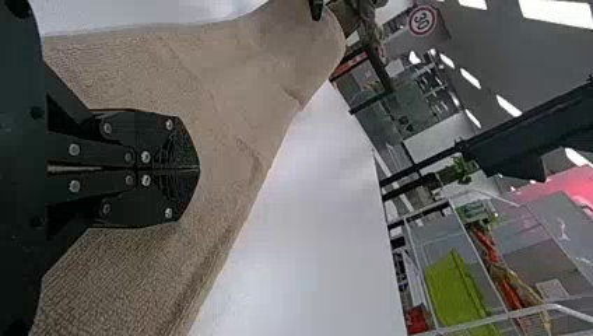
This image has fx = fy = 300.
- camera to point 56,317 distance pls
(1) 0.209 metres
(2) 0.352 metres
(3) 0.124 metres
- 3
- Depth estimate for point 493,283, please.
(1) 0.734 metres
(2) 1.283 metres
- 2
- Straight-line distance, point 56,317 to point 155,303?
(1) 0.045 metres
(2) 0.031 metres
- 1
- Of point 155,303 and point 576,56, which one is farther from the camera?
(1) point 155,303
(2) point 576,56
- 2
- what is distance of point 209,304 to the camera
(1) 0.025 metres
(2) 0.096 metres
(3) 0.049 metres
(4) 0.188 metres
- 4
